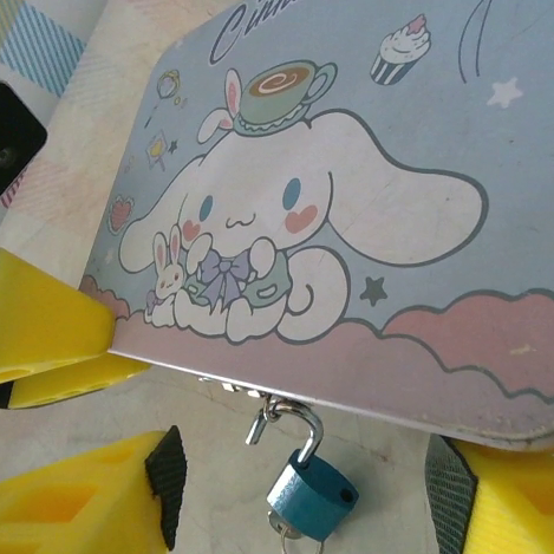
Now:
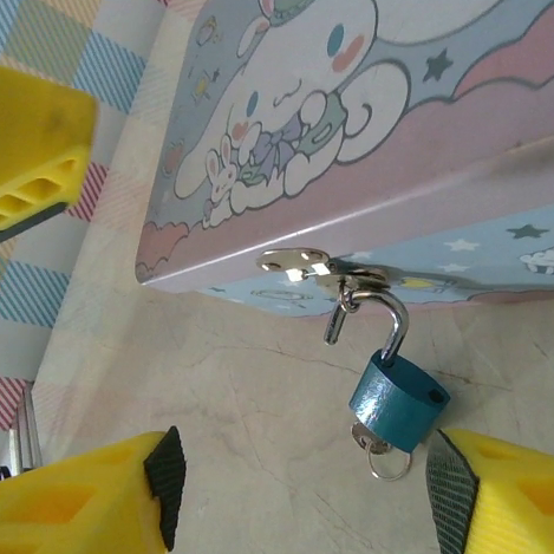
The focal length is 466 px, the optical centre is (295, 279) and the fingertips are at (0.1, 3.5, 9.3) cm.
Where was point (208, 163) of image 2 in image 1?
[156, 247]
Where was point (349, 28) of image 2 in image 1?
[305, 190]
